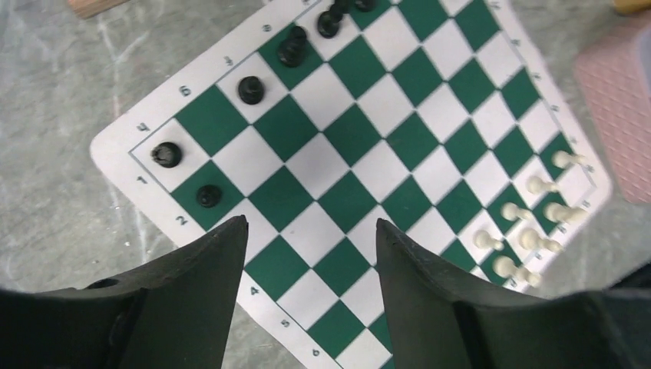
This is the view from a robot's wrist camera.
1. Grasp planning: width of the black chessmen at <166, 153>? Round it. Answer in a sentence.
Side to side, the width of the black chessmen at <166, 153> is about 2 cm.
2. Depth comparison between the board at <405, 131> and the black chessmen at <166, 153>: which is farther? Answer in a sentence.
As for the board at <405, 131> and the black chessmen at <166, 153>, the farther away is the board.
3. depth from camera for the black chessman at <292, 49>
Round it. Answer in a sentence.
Seen from the camera, the black chessman at <292, 49> lies at a depth of 22 cm.
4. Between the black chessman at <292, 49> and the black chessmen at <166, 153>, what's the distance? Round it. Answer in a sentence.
Taking depth into account, the black chessman at <292, 49> and the black chessmen at <166, 153> are 11 cm apart.
